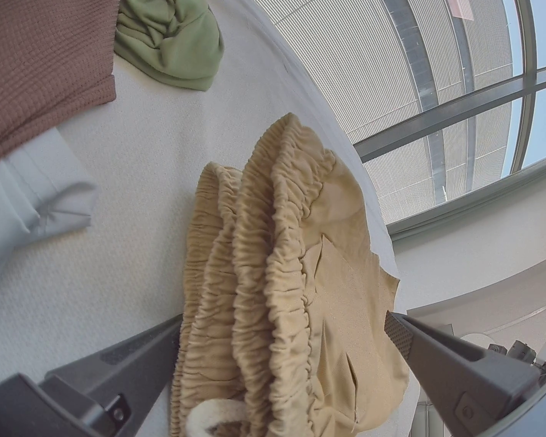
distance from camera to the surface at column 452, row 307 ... 152 cm
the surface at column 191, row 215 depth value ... 10 cm
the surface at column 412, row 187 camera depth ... 147 cm
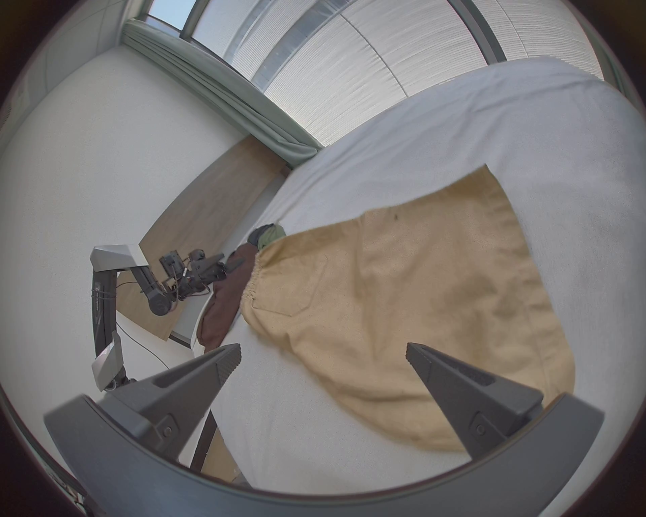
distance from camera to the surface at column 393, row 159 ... 36 cm
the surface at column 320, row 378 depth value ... 17 cm
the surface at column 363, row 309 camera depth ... 20 cm
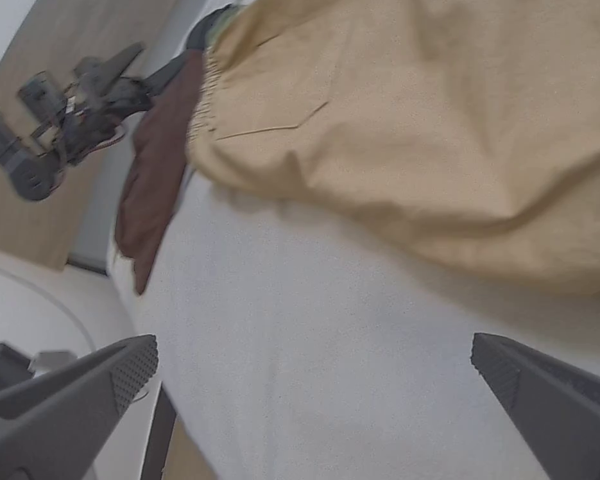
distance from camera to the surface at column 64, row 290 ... 84 cm
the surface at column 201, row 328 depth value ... 31 cm
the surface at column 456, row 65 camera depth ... 15 cm
